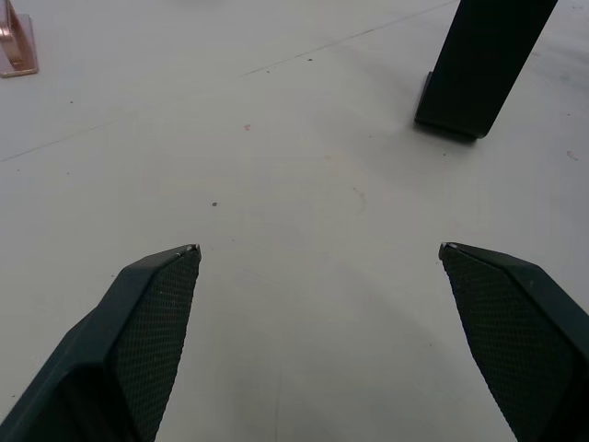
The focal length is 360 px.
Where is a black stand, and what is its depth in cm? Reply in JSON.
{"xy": [493, 34], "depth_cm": 22.1}
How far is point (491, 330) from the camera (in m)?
0.078
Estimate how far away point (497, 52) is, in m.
0.225
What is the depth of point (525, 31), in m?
0.214
